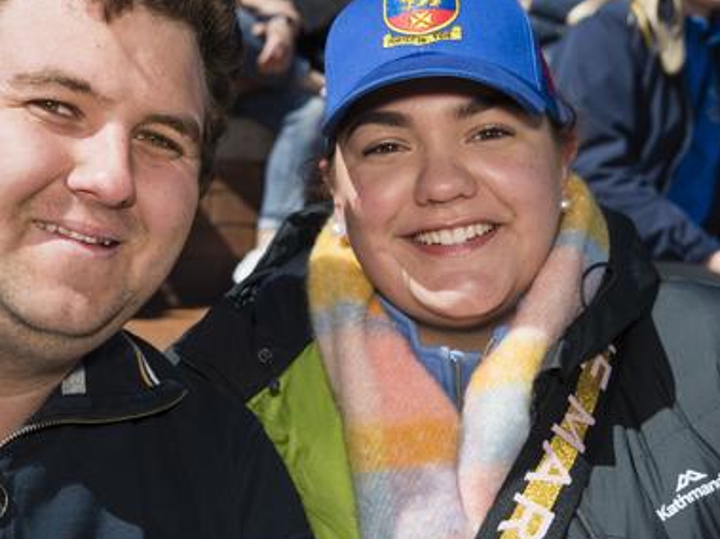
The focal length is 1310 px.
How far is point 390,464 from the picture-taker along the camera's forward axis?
253cm

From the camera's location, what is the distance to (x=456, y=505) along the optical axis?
8.25 feet

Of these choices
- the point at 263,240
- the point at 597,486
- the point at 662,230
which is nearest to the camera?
the point at 597,486

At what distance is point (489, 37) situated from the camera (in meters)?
2.64

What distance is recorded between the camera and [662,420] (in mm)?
2582

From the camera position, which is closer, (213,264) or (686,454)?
(686,454)

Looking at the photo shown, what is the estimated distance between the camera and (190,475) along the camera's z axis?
2.18 metres

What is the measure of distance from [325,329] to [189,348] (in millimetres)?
302

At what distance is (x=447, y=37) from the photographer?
2.62 m

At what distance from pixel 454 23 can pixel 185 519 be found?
1.14 m

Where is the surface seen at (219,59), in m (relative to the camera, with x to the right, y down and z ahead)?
(-0.25, -0.37, 2.31)

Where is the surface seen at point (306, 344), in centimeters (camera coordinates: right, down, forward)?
(-11, 16, 276)

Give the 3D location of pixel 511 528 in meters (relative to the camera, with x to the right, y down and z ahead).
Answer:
(0.28, 0.47, 2.42)

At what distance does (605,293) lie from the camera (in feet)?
8.68

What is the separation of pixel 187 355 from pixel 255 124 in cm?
383

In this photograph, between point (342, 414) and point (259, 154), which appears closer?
point (342, 414)

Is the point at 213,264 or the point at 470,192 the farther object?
the point at 213,264

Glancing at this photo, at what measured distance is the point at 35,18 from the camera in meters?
2.00

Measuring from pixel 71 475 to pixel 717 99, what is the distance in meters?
3.19

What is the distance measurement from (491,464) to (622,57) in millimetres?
2190

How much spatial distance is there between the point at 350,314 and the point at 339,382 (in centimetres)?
16

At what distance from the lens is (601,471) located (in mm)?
2522

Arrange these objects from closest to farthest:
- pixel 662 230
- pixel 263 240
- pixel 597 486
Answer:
pixel 597 486 → pixel 662 230 → pixel 263 240
